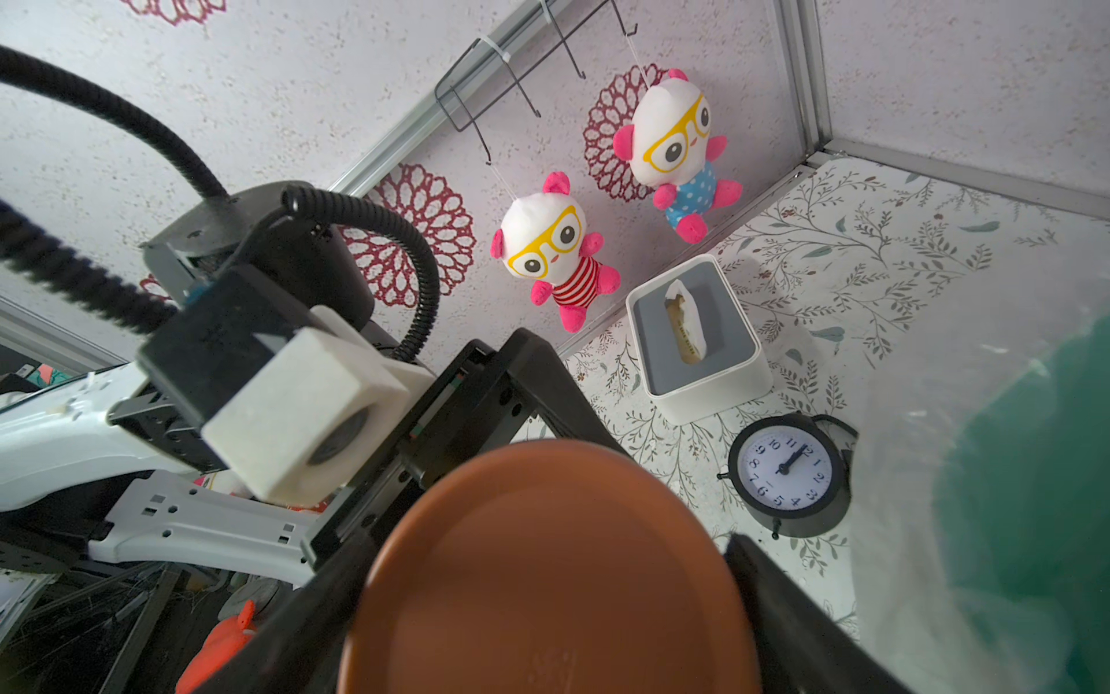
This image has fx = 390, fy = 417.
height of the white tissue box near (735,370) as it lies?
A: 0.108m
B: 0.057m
B
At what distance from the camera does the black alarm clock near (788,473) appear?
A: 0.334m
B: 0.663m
A
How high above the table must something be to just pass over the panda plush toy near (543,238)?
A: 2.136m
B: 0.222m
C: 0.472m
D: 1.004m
B
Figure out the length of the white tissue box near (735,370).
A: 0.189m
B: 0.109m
A
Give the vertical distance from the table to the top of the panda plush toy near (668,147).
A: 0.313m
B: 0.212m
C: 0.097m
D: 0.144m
B
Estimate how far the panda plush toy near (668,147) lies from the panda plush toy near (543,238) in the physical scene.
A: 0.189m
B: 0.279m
A
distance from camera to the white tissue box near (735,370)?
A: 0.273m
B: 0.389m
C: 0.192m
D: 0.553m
B
